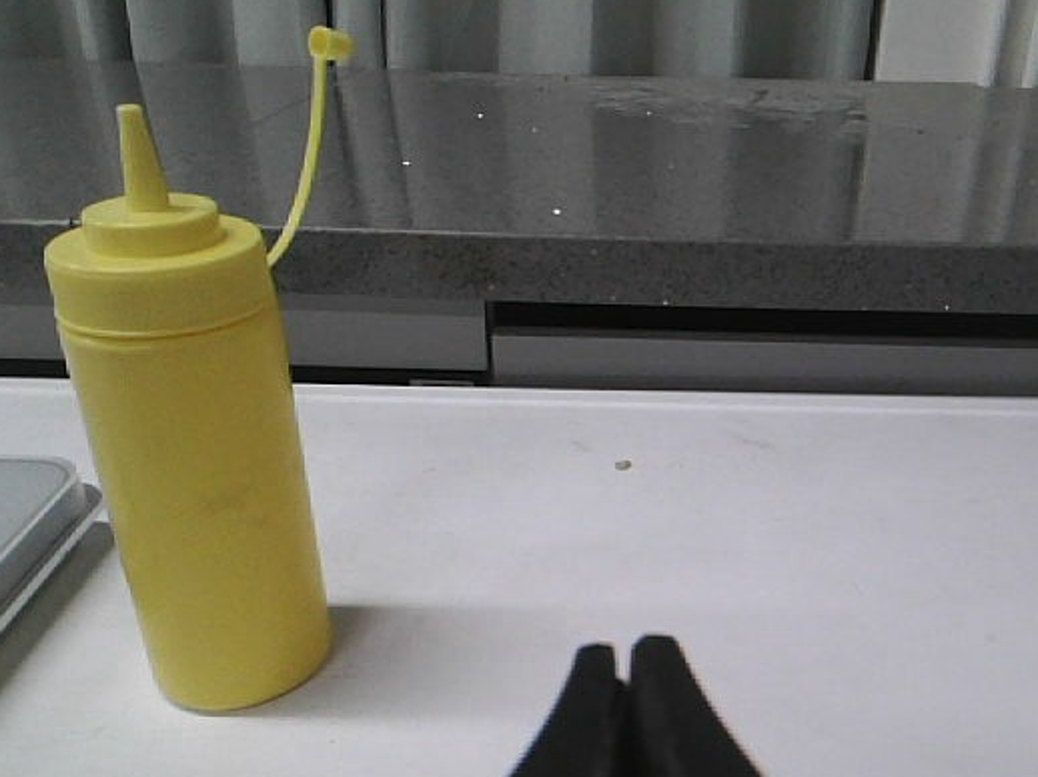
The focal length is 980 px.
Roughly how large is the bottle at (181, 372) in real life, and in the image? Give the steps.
Actual size ~ 19.9 cm
Edge pixels: (119, 108), (259, 701)
Apparent size = sqrt((259 - 119)**2 + (701 - 108)**2) = 609 px
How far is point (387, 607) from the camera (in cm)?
40.8
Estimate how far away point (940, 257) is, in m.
0.541
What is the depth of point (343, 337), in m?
0.590
